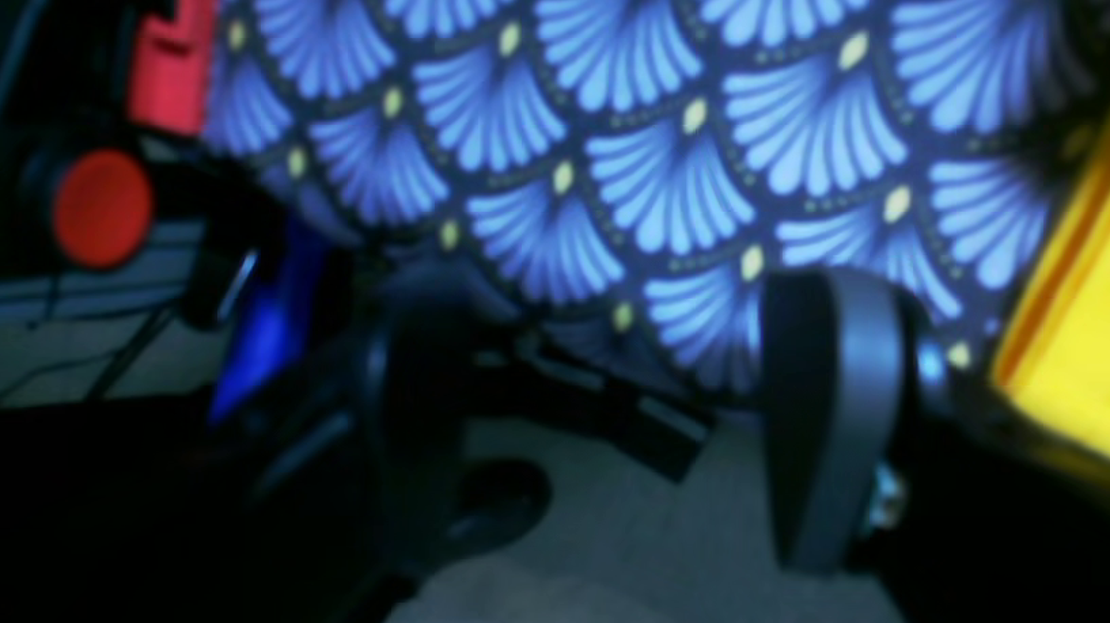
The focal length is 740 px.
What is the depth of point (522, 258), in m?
0.14
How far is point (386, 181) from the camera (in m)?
0.15
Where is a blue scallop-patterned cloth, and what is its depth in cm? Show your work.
Pixel: (612, 83)
Endpoints: (208, 133), (1094, 133)
Apparent size = 1094 - 208 = 886 px
True size ~ 16.9 cm
Distance from the camera = focal length * true size / apparent size = 740 * 16.9 / 886 = 14.1 cm
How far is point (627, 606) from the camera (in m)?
1.05
